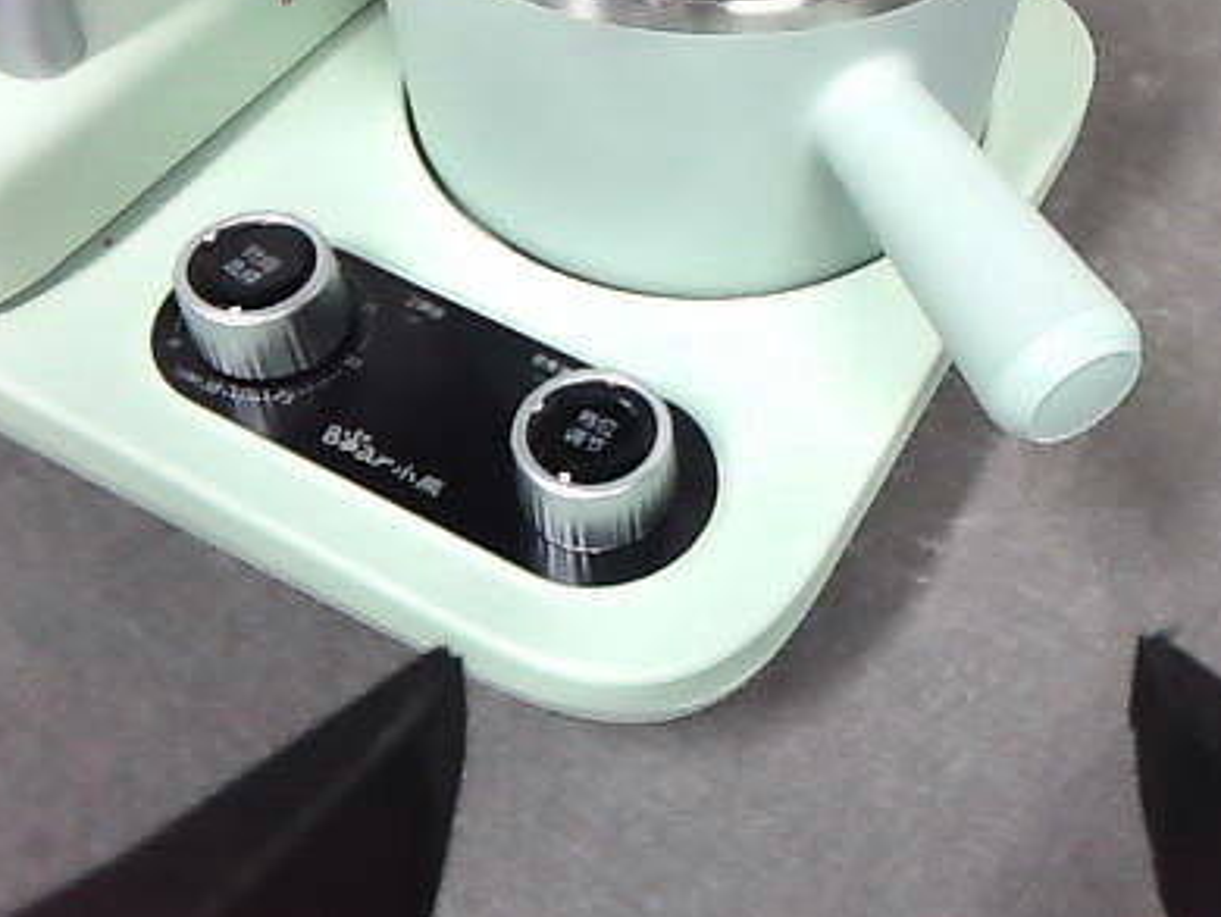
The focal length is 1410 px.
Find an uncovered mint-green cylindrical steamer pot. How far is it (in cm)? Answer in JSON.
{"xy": [674, 129], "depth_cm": 29.1}
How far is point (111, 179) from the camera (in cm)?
32.8
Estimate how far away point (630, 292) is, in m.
0.335
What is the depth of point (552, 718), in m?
0.326
